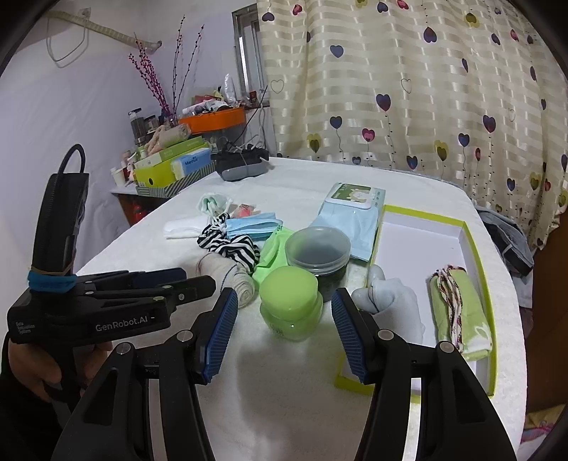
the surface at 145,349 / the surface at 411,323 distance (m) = 0.185
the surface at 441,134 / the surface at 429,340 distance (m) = 0.716
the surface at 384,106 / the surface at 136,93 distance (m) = 1.255
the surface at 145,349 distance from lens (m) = 0.067
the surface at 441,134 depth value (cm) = 54.1
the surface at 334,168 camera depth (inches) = 22.8
